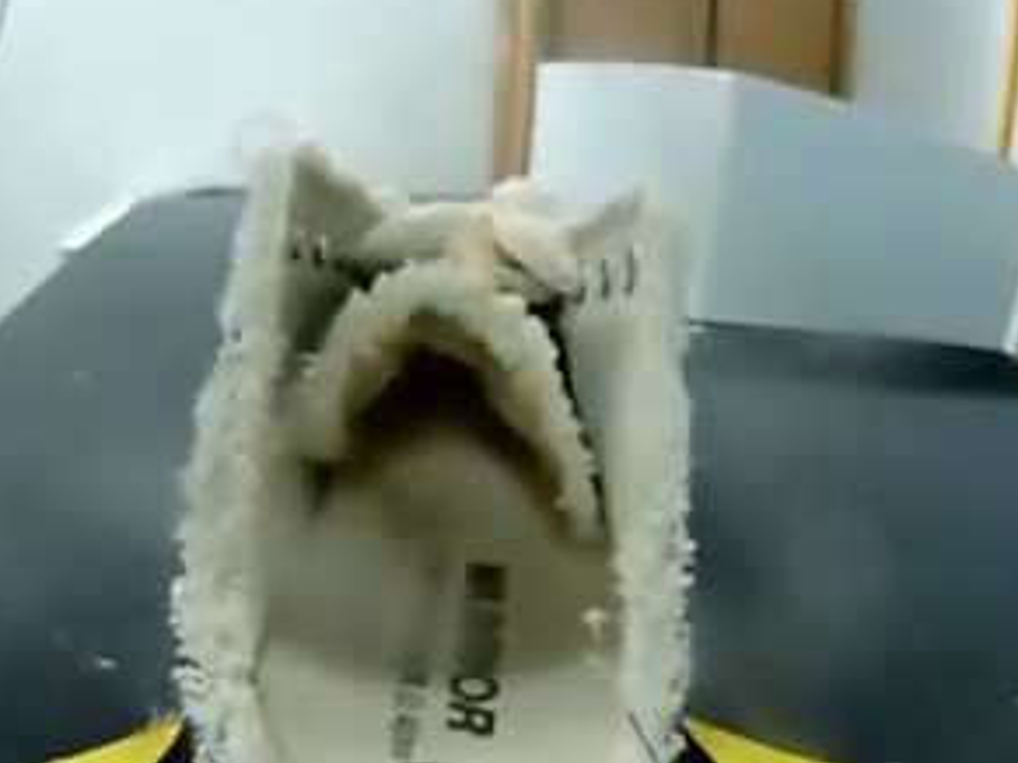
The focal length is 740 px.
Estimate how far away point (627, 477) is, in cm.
11.7
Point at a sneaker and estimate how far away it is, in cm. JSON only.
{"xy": [432, 526], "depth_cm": 15.5}
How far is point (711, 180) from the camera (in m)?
0.360
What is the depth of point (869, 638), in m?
0.171
